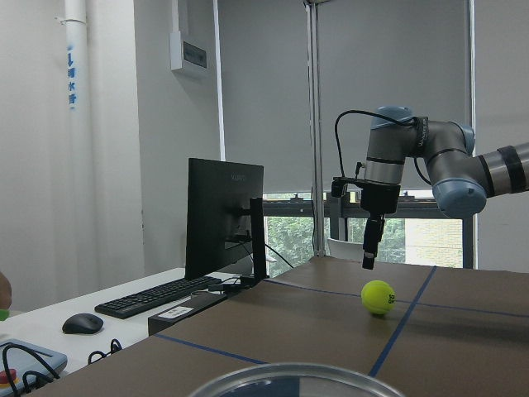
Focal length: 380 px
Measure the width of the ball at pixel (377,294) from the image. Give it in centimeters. 6.5 cm
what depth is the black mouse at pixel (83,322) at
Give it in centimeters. 101.2 cm
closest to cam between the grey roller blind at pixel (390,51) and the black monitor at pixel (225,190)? The black monitor
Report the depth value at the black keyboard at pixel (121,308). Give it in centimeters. 114.4 cm
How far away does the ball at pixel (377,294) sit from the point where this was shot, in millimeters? 778 mm
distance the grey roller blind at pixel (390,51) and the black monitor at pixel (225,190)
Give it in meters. 1.785 m
